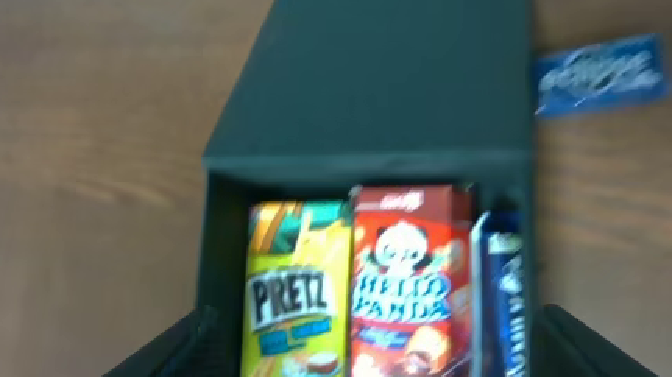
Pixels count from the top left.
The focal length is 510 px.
Query: Left or right of the gripper: the blue Eclipse pack at pixel [605, 75]? Reply in plain English.
Result: The blue Eclipse pack at pixel [605, 75]? right.
Query: Along the approach direction, how far is the blue Eclipse pack at pixel [605, 75] past the fingertips? Reply in plain English.
Result: It's 0.234 metres.
